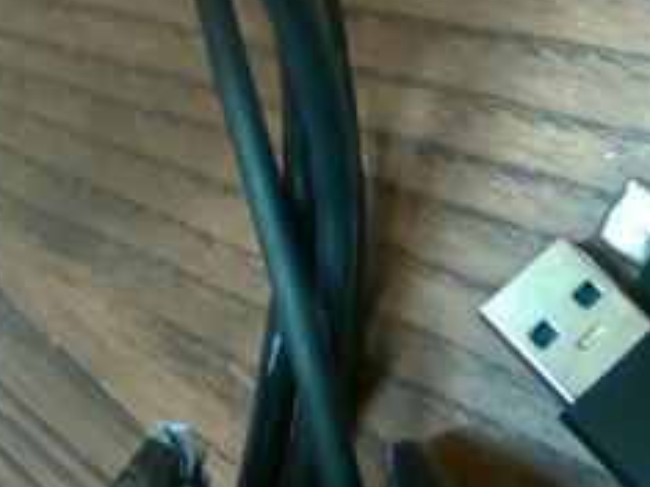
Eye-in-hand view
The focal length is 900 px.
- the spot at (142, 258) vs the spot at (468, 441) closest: the spot at (468, 441)
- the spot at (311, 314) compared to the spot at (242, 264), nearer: the spot at (311, 314)
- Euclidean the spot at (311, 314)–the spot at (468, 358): 2.1 cm
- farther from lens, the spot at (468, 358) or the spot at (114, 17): the spot at (114, 17)
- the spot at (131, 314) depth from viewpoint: 13.1 cm
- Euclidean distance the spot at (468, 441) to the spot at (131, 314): 5.4 cm
